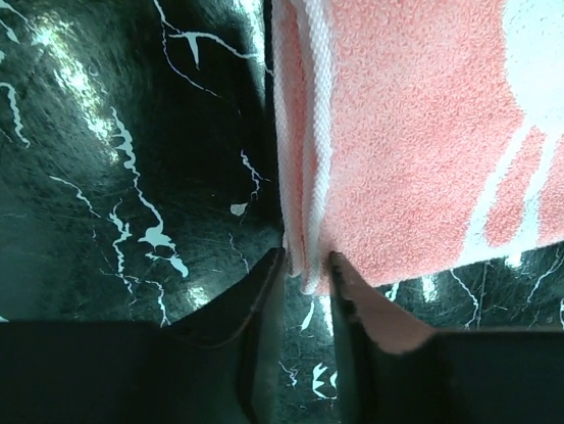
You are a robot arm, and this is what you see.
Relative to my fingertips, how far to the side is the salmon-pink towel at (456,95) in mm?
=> 48 mm right
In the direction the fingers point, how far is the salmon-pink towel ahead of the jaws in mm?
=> roughly 28 mm
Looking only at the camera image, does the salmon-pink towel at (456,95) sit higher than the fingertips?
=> yes
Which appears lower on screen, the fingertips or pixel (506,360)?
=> pixel (506,360)
